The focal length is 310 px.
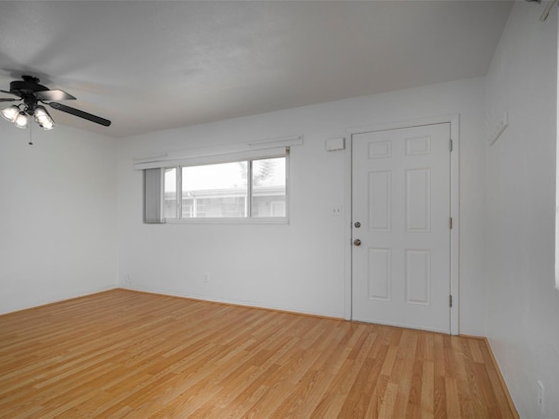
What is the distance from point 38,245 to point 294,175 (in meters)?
3.72

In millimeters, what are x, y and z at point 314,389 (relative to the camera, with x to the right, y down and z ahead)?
(242, 1251, 2140)

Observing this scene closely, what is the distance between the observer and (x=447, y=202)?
315cm

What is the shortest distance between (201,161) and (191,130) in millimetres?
536

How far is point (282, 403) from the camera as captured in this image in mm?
1968

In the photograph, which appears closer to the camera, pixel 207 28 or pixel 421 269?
pixel 207 28

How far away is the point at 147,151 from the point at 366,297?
4.05 m

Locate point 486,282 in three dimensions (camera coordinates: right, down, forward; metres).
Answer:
(1.97, 0.70, 2.96)

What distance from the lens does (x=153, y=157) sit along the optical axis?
4917 millimetres

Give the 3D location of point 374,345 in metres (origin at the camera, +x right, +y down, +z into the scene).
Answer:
(0.88, 1.26, 2.86)

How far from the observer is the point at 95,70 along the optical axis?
9.16 feet

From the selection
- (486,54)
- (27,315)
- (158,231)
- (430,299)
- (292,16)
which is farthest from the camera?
(158,231)

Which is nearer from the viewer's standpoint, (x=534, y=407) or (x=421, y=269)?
(x=534, y=407)

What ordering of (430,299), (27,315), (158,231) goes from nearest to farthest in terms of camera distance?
1. (430,299)
2. (27,315)
3. (158,231)

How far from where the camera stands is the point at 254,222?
4.14m

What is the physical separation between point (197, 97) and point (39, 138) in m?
2.58

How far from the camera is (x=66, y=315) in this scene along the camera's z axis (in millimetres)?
3823

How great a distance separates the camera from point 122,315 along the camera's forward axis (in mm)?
3817

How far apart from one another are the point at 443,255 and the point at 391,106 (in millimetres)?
1684

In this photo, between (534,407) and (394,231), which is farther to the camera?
(394,231)

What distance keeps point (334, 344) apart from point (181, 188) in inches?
129

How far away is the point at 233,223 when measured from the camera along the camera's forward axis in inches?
168

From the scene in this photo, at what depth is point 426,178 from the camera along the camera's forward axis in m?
3.24
